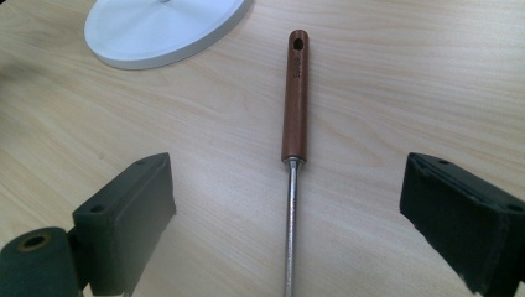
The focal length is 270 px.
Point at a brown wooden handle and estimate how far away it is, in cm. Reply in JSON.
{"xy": [296, 102], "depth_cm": 19.6}
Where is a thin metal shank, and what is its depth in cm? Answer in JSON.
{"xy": [294, 162], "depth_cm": 17.6}
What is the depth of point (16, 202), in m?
0.223
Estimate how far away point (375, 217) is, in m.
0.162
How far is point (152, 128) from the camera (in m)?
0.233
